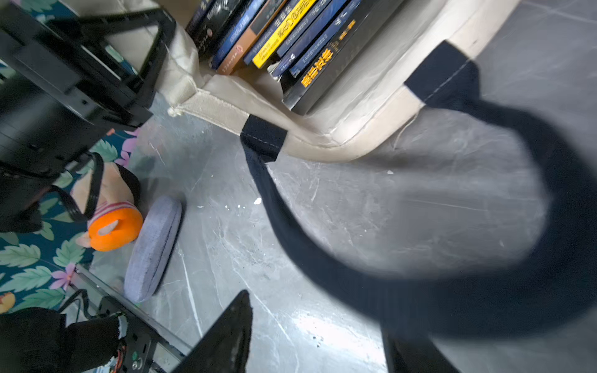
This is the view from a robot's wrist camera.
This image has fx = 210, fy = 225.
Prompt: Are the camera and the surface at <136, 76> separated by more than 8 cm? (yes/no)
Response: yes

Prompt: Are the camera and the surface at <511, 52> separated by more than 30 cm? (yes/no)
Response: no

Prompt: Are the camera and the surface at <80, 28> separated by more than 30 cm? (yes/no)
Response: no

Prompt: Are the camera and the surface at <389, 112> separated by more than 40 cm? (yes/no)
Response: no

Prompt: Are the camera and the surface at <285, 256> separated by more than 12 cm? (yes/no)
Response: yes

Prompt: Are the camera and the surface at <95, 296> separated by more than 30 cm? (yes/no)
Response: yes

